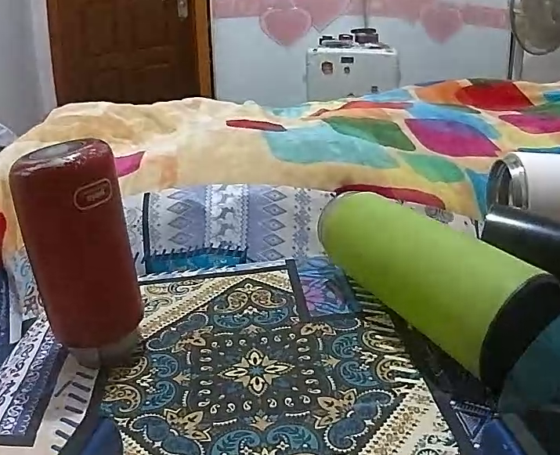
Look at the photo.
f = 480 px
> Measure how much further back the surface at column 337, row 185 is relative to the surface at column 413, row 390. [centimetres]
36.2 cm.
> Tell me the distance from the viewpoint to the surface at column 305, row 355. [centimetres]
26.7 cm.
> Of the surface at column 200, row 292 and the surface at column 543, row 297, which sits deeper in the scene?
The surface at column 200, row 292.
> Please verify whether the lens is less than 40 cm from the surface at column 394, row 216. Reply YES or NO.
YES.
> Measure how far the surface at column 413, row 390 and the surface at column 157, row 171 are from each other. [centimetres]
45.1 cm.
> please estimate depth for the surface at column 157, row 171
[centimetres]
59.1 cm.
